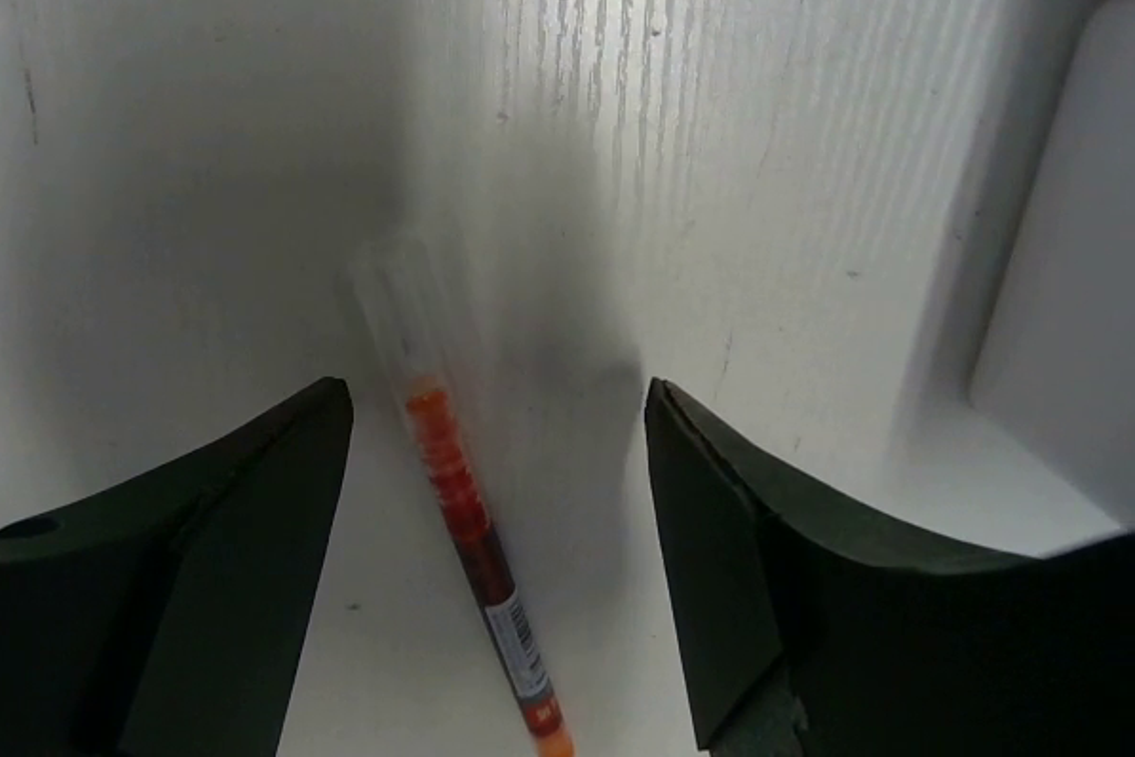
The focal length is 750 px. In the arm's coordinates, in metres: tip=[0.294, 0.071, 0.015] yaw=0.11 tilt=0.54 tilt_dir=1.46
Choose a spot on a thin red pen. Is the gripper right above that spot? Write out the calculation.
Thin red pen: pixel (461, 510)
Where the gripper would land: (493, 383)
Error right in the picture ≈ -0.008 m
Error up in the picture ≈ -0.027 m
Picture right, in the arm's axes = (cos(yaw), sin(yaw)) = (cos(0.11), sin(0.11)) = (0.994, 0.110)
Picture up, in the arm's axes = (-sin(yaw), cos(yaw)) = (-0.110, 0.994)
Move = error right × picture right + error up × picture up = -0.008 × (0.994, 0.110) + (-0.027) × (-0.110, 0.994) = (-0.005, -0.028) m
Target = tip + move = (0.294, 0.071) + (-0.005, -0.028) = (0.289, 0.043) m
Distance to move = √((-0.005)² + (-0.028)²) = 0.028 m
Lined up (within 0.02 m)? 0.028 ≥ 0.02, so no
